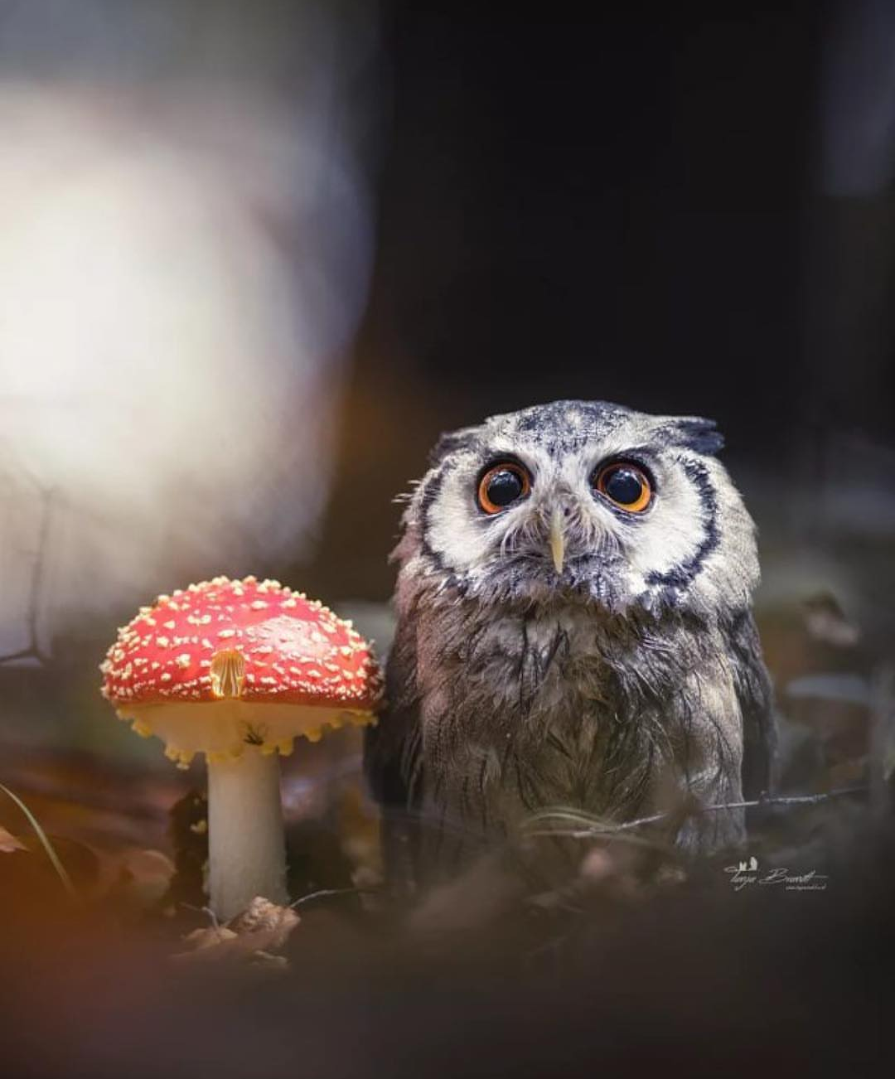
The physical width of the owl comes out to 134 mm.
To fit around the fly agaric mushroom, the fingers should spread 88 mm.
